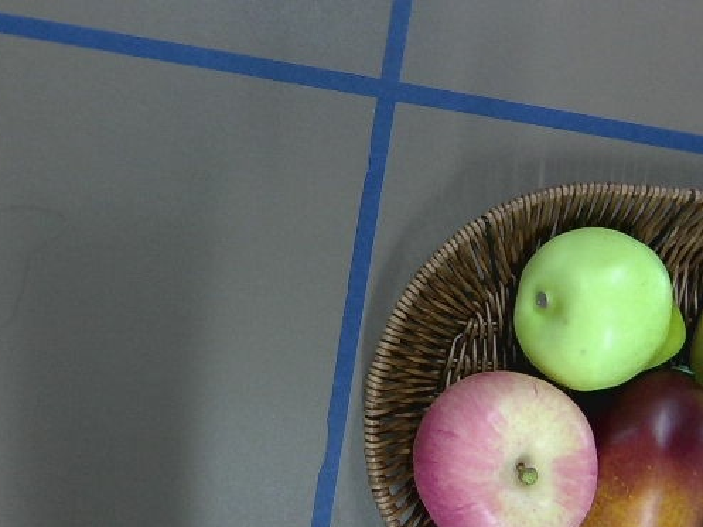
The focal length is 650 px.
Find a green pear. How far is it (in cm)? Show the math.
Position in the image: (594, 310)
Opposite edges: (594, 228), (594, 390)
Apparent span = 390 - 228 = 162 px
Physical span: about 7.5 cm
Depth = focal length * physical span / apparent span = 650 * 7.5 / 162 = 30.1 cm
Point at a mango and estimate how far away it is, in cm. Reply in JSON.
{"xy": [638, 492], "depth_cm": 29.7}
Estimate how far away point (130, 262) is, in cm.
33.7
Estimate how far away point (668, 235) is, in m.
0.34
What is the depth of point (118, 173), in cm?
33.4
